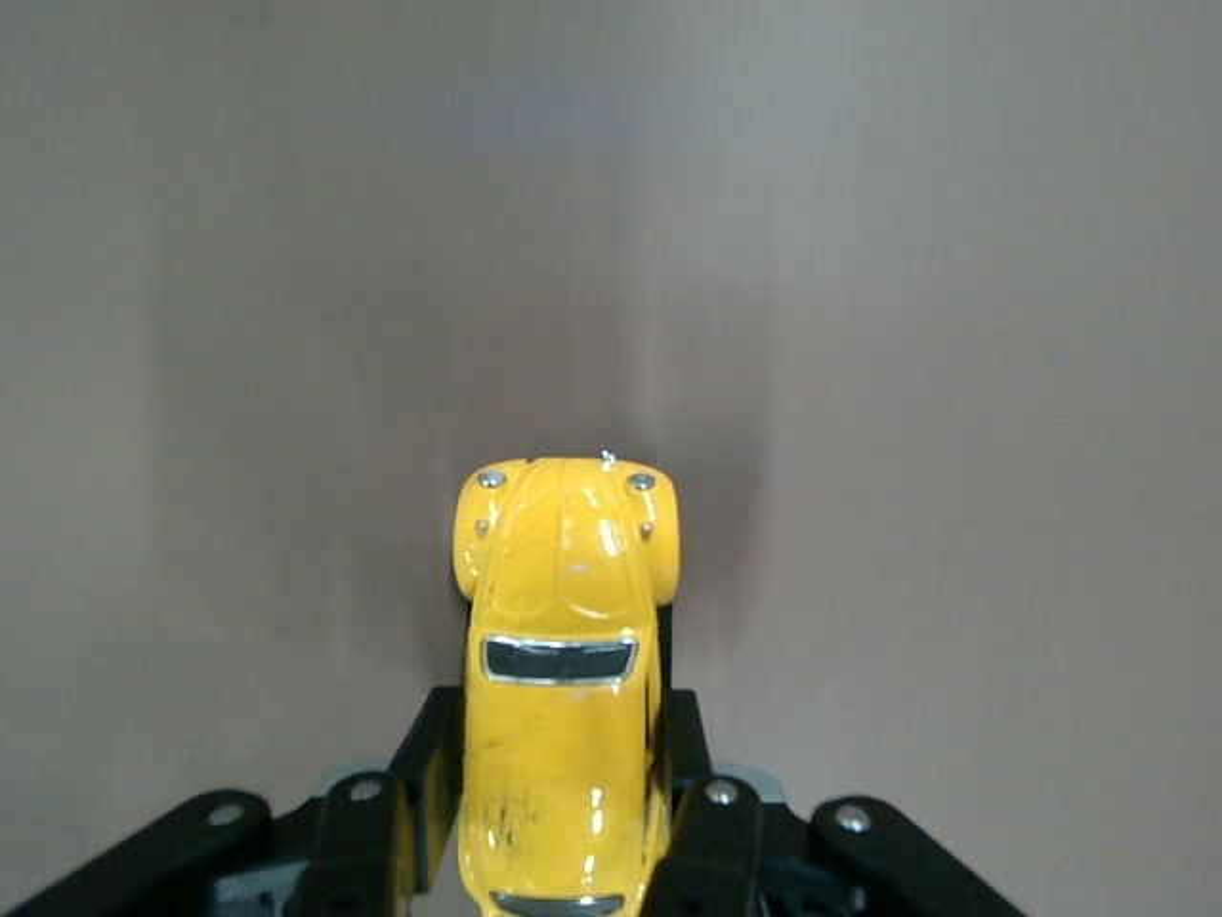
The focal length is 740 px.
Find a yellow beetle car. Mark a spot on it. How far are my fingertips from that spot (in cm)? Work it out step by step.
Where the fingertips would meet: pixel (567, 730), depth ≈ 16.4 cm
Yellow beetle car: pixel (566, 543), depth ≈ 13.5 cm
Ahead = object depth − fingertip depth = 13.5 − 16.4 = -2.9 cm
Right of the fingertips ≈ 0.2 cm
Down from the fingertips ≈ -4.5 cm
Distance = √(ahead² + right² + down²) = √((-2.9)² + 0.2² + (-4.5)²) = 5.4 cm
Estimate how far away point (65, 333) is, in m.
0.170
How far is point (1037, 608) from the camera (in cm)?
17.5
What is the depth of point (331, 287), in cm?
17.0
